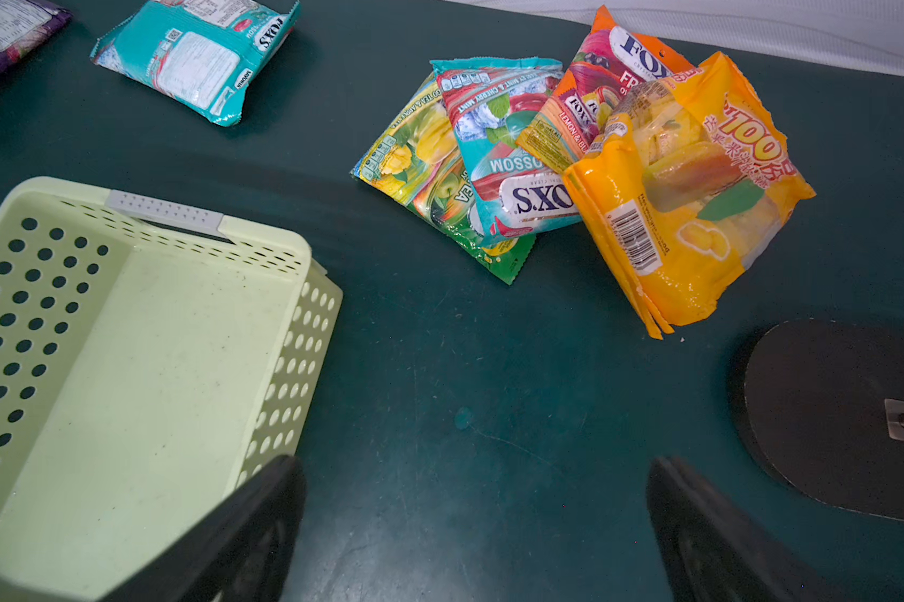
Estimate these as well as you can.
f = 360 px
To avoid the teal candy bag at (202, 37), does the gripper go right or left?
right
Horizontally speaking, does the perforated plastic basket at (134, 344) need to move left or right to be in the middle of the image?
right
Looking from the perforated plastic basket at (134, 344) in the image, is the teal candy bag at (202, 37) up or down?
up
